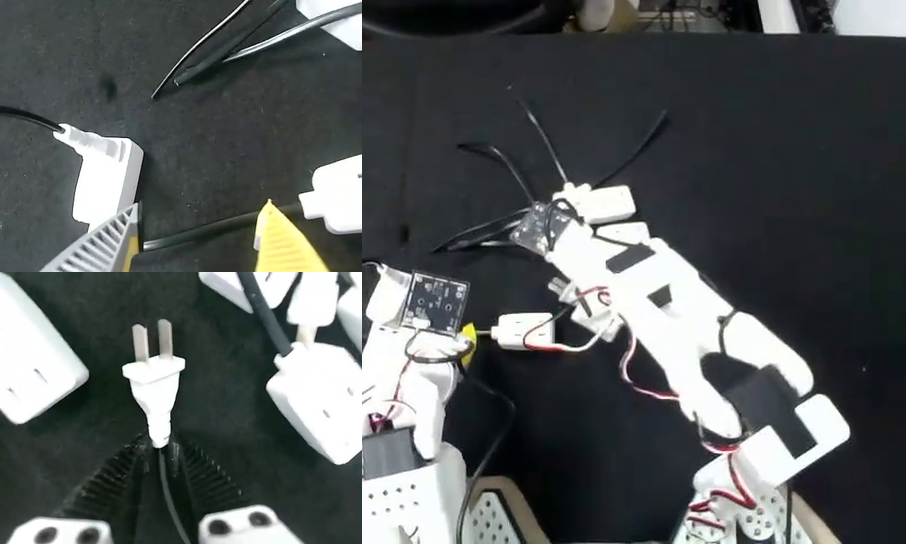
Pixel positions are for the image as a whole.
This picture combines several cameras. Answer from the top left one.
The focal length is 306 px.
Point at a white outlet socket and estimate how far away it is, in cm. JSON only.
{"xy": [349, 196], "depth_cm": 12.3}
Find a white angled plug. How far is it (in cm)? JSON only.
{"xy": [106, 178], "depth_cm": 16.4}
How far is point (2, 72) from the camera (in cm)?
24.9
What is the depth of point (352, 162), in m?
0.127
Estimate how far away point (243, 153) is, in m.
0.162
